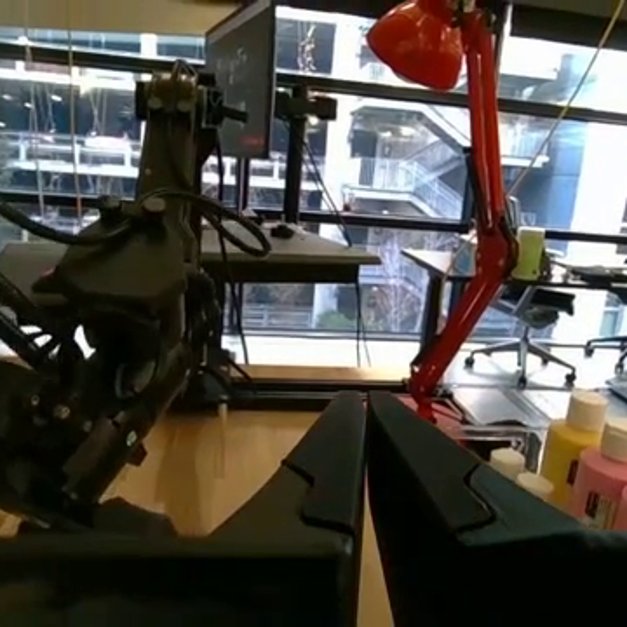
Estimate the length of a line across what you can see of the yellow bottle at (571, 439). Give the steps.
True span ≈ 7.6 cm
Edges: (551, 481), (595, 393)
Span in pixels = √((595 − 551)² + (481 − 393)²) = 98 px
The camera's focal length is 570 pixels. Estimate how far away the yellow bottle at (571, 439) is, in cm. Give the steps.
Depth = focal length × true span ÷ span in pixels = 570 × 7.6 ÷ 98 = 44.2 cm
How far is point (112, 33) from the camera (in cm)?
324.8
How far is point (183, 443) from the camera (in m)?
0.655
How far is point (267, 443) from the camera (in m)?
0.672
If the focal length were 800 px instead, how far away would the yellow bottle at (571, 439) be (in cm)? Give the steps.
Depth = focal length × true span ÷ span in pixels = 800 × 7.6 ÷ 98 = 62.0 cm
